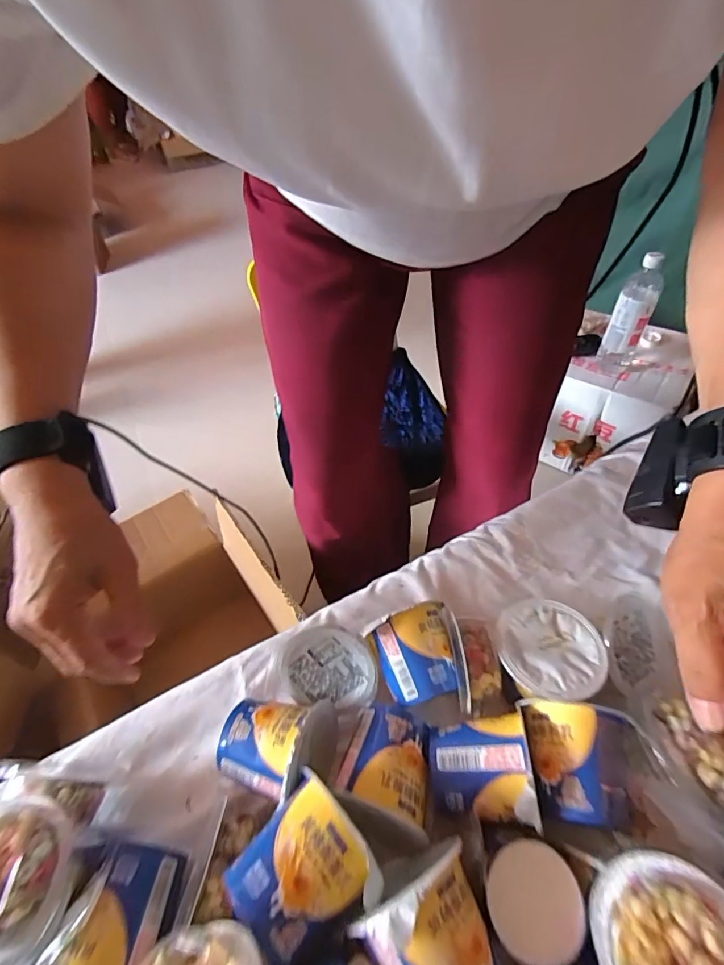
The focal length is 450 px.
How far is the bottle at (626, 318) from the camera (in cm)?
85.0
